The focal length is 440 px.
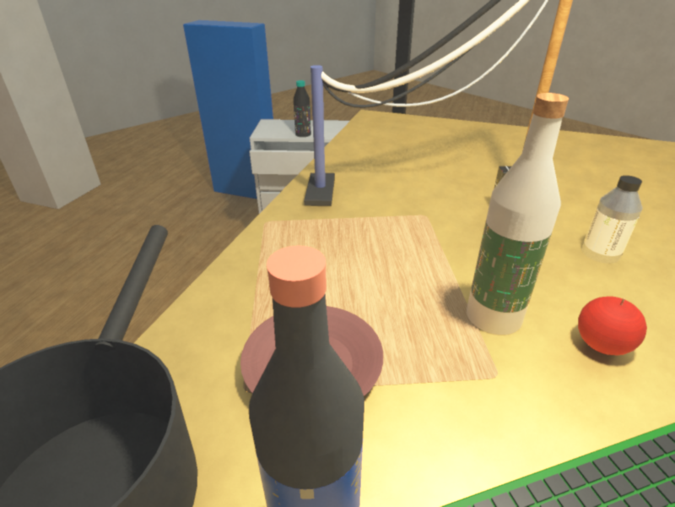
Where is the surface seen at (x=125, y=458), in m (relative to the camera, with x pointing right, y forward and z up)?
(-0.216, 0.454, -0.209)

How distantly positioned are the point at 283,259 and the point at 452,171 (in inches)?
33.82

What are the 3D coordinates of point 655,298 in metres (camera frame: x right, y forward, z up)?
(0.467, 0.654, -0.066)

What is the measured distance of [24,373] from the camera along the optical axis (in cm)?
42.4

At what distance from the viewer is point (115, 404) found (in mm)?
488

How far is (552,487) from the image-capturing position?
0.414 meters

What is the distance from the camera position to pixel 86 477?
0.437 m

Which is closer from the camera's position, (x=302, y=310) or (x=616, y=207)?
(x=302, y=310)

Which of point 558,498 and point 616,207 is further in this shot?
point 616,207

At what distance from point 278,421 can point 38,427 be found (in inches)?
13.52

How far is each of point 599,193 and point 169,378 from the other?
35.51 inches

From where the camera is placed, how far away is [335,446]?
0.870 feet

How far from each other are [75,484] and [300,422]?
1.045 ft

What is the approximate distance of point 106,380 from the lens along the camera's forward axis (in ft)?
1.532

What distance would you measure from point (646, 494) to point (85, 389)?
1.829ft

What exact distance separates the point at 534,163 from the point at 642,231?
1.543 feet

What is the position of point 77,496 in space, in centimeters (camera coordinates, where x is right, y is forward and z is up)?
(-24.8, 42.3, -23.1)

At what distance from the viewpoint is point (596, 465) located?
0.432 m

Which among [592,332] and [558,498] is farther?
[592,332]

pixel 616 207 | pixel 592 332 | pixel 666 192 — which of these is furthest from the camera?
pixel 666 192

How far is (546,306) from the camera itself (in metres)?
0.642

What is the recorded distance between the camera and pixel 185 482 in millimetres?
394

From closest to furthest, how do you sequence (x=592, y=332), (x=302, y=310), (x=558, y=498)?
(x=302, y=310), (x=558, y=498), (x=592, y=332)
